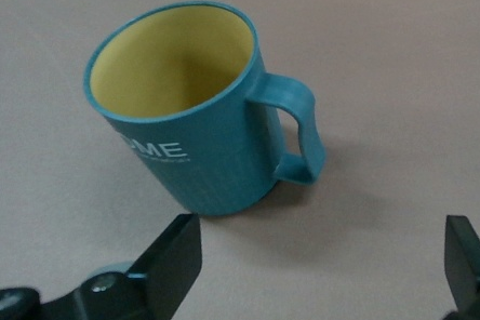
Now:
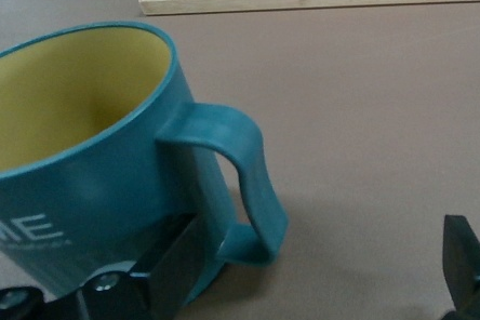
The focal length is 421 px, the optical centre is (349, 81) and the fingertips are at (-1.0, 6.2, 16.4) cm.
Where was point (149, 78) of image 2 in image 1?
[231, 46]
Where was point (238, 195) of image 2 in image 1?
[294, 136]
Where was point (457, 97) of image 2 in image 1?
[469, 66]
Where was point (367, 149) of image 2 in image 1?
[388, 104]
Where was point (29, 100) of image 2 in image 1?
[145, 56]
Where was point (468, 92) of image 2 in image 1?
[479, 62]
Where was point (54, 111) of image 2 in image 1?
[160, 64]
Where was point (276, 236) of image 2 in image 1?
[317, 166]
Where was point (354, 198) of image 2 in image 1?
[375, 141]
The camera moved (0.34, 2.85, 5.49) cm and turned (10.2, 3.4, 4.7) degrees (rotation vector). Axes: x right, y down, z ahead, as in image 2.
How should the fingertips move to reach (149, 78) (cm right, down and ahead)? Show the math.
Same point in image 1: (231, 46)
Lens distortion: small
With the camera's turn undone = (231, 46) rotated by (-10.2, -3.4, -4.7) degrees = (204, 132)
Shift in x = 204 − 149 = 55 px
Pixels from centre = 204 − 349 = -145 px
Depth = (focal length × move right − pixels from centre × move ahead) / shift = (421 × 0.34 − (-145) × 5.49) / 55 = (143.14 − (-796.05)) / 55 = 939.19 / 55 = 17.1 cm
Right of the camera = (x − centre x) × depth / focal length = (149 − 349) × 17.1 / 421 = -8.1 cm
Down from the camera = (y − centre y) × depth / focal length = (78 − 81) × 17.1 / 421 = -0.1 cm
From the fingertips = (right, down, depth) − fingertips = (-8.1, -0.1, 17.1) − (-1.0, 6.2, 16.4) = (-7.1, -6.3, 0.7) cm
If I closed now, would that point be between the fingertips? no
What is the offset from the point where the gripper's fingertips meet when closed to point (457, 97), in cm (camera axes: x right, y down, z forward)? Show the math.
Same point in image 1: (469, 66)
Lens distortion: small
With the camera's turn undone = (469, 66) rotated by (-10.2, -3.4, -4.7) degrees = (445, 132)
Shift in y = 132 − 97 = 35 px
Pixels from centre = 132 − 81 = 51 px
Depth = (focal length × move down − pixels from centre × move ahead) / shift = (421 × 2.85 − 51 × 5.49) / 35 = (1199.85 − 279.99) / 35 = 919.86 / 35 = 26.3 cm
Right of the camera = (x − centre x) × depth / focal length = (457 − 349) × 26.3 / 421 = 6.7 cm
Down from the camera = (y − centre y) × depth / focal length = (97 − 81) × 26.3 / 421 = 1.0 cm
From the fingertips = (right, down, depth) − fingertips = (6.7, 1.0, 26.3) − (-1.0, 6.2, 16.4) = (7.7, -5.2, 9.9) cm
If I closed now, would that point be between the fingertips? no
